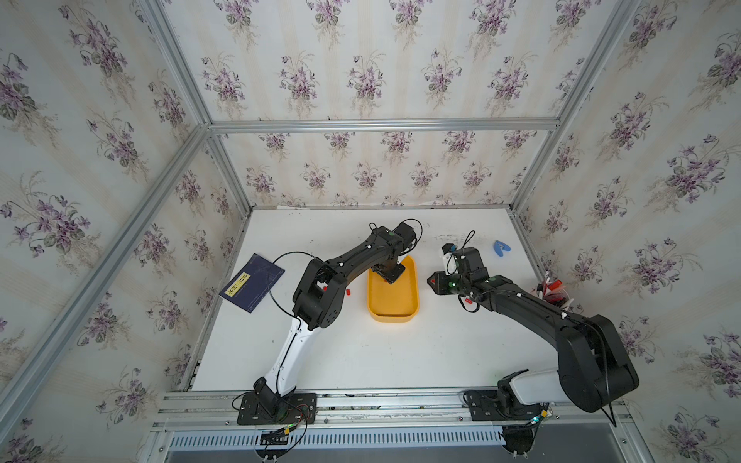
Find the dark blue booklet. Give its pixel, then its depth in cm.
(246, 289), 95.9 cm
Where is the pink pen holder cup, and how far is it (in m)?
(555, 293), 0.861 m
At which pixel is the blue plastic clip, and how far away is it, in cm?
(498, 245), 108.5 cm
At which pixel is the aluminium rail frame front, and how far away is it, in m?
(432, 426), 0.727 m
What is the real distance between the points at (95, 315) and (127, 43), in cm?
62.0
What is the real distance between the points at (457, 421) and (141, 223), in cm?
92.0
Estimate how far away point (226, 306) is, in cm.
93.7
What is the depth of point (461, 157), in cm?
110.4
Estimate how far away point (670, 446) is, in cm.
65.3
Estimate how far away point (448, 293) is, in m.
0.808
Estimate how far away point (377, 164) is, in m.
1.118
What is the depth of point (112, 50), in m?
0.626
